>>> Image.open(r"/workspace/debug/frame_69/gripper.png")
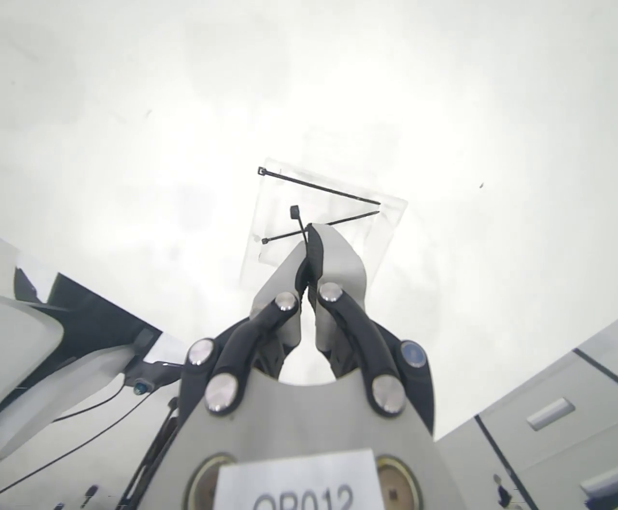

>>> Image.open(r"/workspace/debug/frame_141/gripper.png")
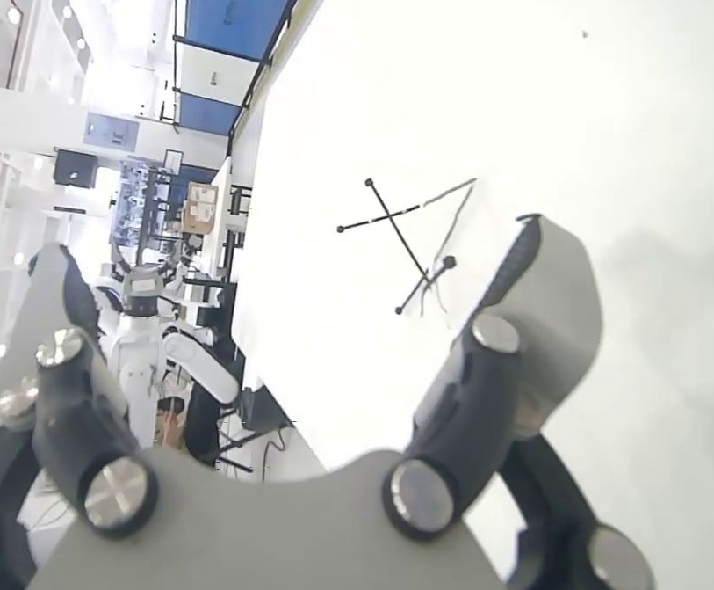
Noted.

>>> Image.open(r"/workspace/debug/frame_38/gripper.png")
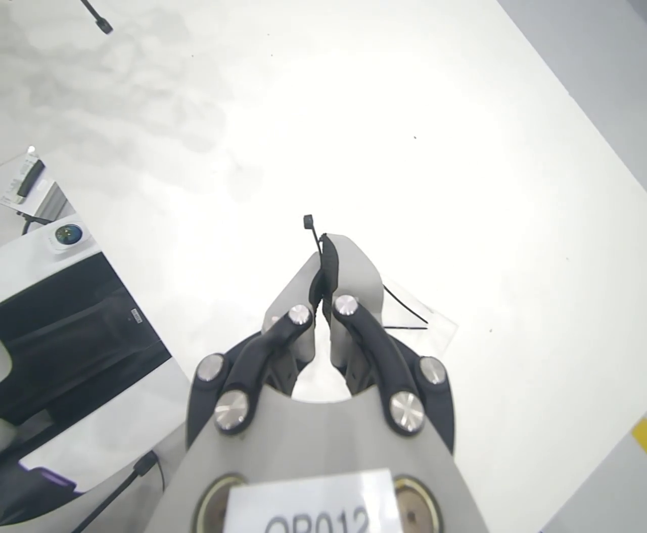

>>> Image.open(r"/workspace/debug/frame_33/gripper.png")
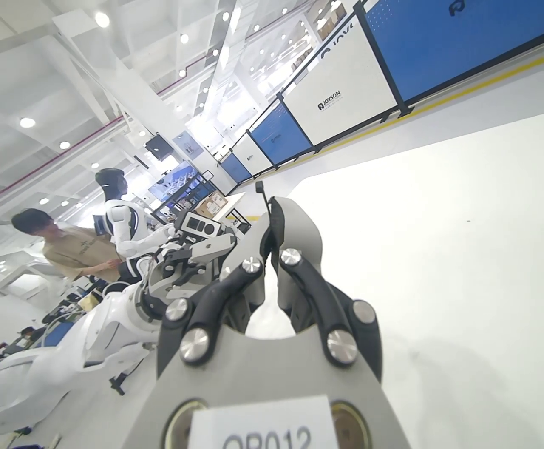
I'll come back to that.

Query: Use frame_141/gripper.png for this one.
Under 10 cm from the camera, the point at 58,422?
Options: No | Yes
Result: Yes
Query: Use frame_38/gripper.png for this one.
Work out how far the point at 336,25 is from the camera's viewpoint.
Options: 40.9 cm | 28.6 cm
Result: 28.6 cm
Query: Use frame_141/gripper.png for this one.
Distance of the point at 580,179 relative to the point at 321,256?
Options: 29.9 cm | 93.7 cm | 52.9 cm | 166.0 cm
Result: 29.9 cm
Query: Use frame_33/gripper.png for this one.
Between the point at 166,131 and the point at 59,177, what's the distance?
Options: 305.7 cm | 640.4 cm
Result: 305.7 cm
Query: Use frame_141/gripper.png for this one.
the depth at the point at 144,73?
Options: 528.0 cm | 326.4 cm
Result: 528.0 cm
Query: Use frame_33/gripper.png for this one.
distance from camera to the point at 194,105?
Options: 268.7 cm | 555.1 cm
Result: 555.1 cm
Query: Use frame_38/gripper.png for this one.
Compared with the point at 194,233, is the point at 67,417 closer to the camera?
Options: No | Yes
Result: No
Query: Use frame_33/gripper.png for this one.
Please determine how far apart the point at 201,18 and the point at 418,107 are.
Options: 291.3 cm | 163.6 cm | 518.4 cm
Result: 518.4 cm
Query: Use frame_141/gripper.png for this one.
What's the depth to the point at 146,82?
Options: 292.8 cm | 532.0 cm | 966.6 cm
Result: 532.0 cm
